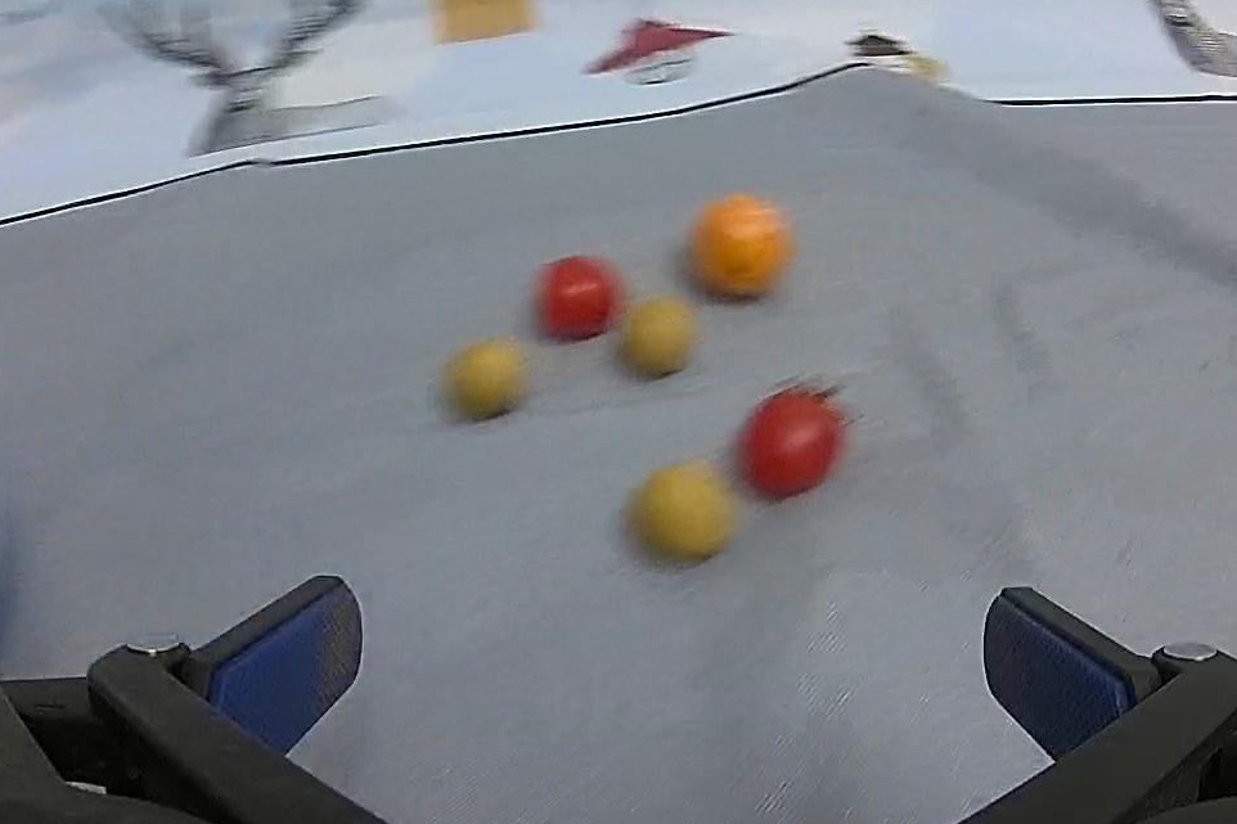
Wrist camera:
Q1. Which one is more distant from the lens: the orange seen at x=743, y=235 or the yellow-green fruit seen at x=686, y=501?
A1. That's the orange.

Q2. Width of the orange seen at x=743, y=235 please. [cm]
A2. About 3.8 cm across.

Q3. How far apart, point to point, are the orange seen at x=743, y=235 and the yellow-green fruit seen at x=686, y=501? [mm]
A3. Somewhere around 123 mm.

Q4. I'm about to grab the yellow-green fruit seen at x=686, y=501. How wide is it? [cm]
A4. About 2.9 cm across.

